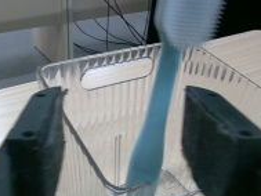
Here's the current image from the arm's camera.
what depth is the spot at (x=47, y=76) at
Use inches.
~6.7 inches
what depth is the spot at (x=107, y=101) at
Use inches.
~7.9 inches
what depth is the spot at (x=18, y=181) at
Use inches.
~2.9 inches
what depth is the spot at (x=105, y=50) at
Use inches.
~79.5 inches
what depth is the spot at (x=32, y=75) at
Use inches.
~69.4 inches
